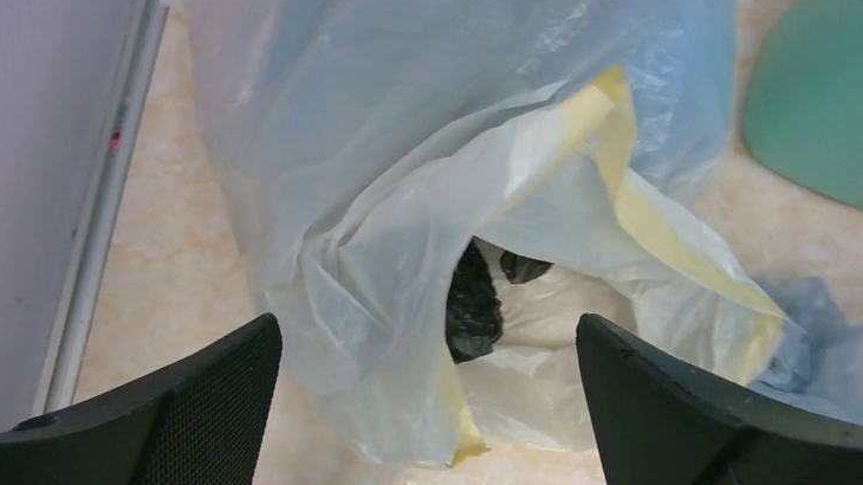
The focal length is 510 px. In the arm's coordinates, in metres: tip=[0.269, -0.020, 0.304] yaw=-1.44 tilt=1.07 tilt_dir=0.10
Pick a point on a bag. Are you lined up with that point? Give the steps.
Bag: pixel (415, 128)
Where the gripper would land if lowered straight down: (417, 342)
Offset right in the picture ≈ 0.000 m
Offset up in the picture ≈ 0.119 m
Picture right, in the arm's axes = (cos(yaw), sin(yaw)) = (cos(-1.44), sin(-1.44)) = (0.130, -0.991)
Picture up, in the arm's axes = (-sin(yaw), cos(yaw)) = (0.991, 0.130)
Move = offset right * picture right + offset up * picture up = 0.000 * (0.130, -0.991) + 0.119 * (0.991, 0.130) = (0.118, 0.015) m
New position = tip + move = (0.269, -0.020) + (0.118, 0.015) = (0.387, -0.005) m
Length of the move = sqrt(0.118^2 + 0.015^2) = 0.119 m
Lined up (within 0.02 m)? 0.119 >= 0.02, so no
